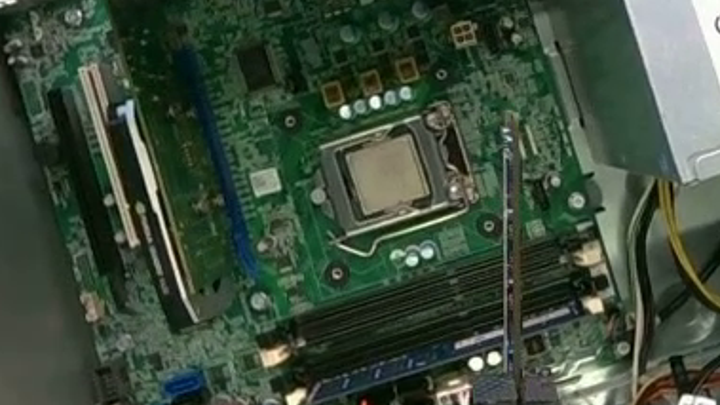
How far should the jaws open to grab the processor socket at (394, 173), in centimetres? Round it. 5 centimetres, roughly.
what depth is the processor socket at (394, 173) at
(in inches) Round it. 14 inches or so.
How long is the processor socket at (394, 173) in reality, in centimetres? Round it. Probably 7 centimetres.
